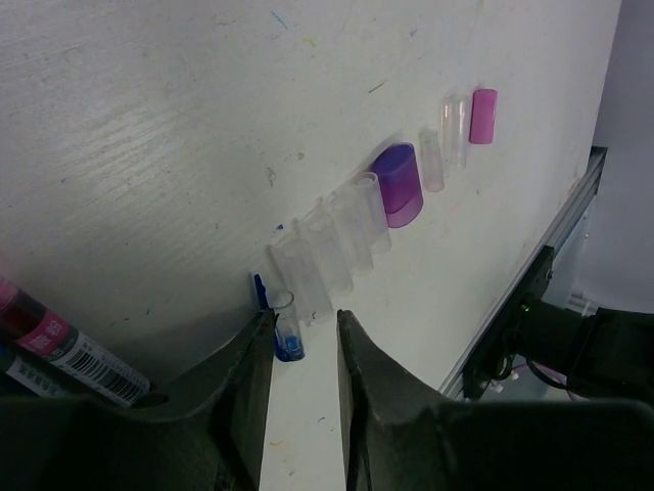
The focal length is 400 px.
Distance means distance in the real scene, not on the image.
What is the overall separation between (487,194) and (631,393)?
0.222 metres

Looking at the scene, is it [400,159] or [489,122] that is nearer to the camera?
[400,159]

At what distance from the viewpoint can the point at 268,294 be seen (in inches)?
6.02

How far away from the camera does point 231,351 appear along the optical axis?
0.328 ft

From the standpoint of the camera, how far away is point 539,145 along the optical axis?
349 mm

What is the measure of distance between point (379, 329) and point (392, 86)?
13.2 centimetres

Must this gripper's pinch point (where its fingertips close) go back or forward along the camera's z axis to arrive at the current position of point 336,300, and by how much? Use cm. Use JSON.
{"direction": "forward", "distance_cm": 4.1}

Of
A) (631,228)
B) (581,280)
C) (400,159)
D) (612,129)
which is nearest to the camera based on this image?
(400,159)

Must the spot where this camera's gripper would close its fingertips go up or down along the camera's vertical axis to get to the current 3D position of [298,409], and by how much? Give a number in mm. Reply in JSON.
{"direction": "down", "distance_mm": 54}

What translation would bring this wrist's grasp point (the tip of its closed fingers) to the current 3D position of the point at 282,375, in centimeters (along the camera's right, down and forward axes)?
(-1.4, 3.2, 2.8)

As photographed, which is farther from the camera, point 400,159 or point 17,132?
point 400,159

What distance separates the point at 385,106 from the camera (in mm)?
172

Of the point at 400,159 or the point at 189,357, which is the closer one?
the point at 189,357

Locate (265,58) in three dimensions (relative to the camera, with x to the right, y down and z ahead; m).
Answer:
(-0.021, -0.058, 0.121)

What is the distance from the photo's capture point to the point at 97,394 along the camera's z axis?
0.360 feet

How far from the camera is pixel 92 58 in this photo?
3.48 inches

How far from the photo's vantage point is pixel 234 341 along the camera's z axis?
10.8 centimetres

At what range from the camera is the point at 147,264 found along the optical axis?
11.3 cm

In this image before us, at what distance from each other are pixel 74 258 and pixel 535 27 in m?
0.303

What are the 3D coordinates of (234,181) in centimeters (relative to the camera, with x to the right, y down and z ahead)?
(-3.1, -2.1, 12.6)

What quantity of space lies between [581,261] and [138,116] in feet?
2.469

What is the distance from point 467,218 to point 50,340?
24.8 cm

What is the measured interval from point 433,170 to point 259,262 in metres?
0.118

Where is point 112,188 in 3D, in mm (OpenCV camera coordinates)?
(-56, -15, 100)

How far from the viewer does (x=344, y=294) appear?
19.2cm

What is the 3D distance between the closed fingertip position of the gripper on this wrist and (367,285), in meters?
0.064

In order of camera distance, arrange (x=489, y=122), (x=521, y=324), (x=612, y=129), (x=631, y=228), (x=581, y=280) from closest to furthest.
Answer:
(x=489, y=122), (x=521, y=324), (x=612, y=129), (x=631, y=228), (x=581, y=280)
